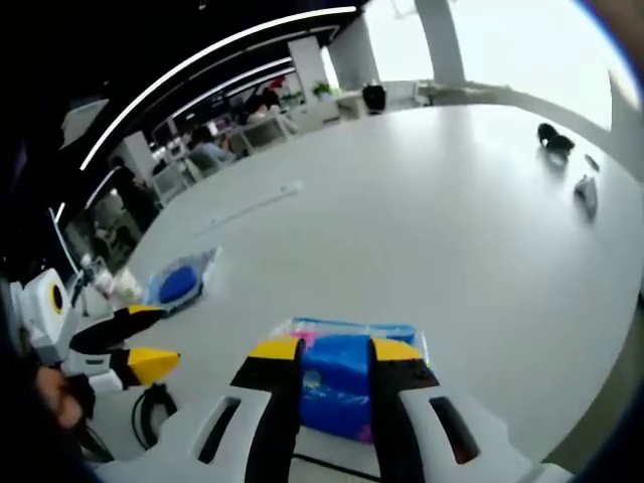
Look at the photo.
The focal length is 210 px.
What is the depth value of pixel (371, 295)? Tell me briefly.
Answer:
Somewhere near 0.220 metres.
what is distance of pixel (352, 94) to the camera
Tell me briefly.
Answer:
Roughly 2.655 metres from the viewpoint.
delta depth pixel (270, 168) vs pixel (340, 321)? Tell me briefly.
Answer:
Looks like 0.436 metres.
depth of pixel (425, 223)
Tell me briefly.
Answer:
About 0.275 metres from the camera.
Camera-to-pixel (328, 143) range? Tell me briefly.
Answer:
About 0.674 metres from the camera.
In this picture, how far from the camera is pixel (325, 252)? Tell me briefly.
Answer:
Looks like 0.289 metres.
